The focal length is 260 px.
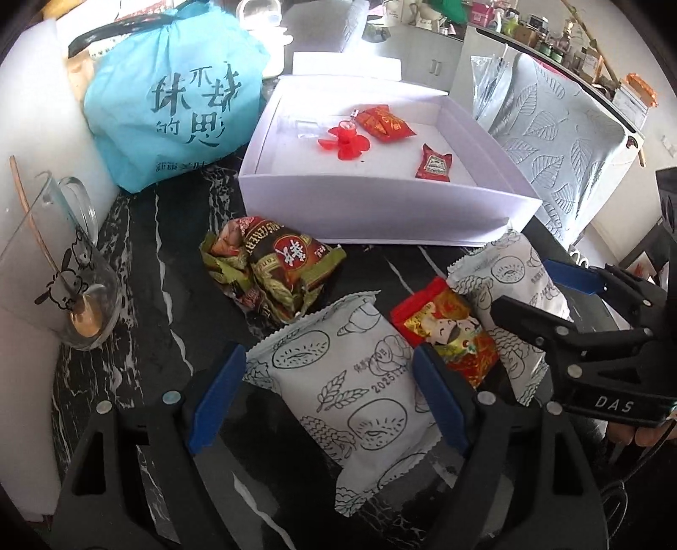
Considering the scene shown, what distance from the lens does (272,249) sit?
0.401ft

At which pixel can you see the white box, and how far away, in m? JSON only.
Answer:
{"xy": [381, 212], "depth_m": 0.160}

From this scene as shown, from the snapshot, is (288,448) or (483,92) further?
(483,92)

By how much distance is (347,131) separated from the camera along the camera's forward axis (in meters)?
0.230

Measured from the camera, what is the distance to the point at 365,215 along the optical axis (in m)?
0.162

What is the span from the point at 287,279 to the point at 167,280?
0.362 ft

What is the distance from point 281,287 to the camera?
4.31 inches

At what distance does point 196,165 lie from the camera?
221 mm

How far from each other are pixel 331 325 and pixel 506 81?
161.7cm

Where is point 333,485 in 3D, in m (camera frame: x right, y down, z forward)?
(0.002, 0.113, 0.103)

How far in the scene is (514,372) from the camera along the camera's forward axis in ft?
0.384

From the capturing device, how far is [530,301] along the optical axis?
0.118 m

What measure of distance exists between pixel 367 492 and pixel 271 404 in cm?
7.0

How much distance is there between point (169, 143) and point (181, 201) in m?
0.057

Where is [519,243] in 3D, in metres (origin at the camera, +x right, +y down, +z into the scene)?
(0.128, -0.019, 0.141)

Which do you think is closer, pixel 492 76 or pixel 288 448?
pixel 288 448

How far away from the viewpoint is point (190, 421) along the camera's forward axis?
0.199ft

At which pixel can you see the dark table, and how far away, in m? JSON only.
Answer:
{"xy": [140, 339], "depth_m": 0.138}

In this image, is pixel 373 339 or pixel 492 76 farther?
pixel 492 76
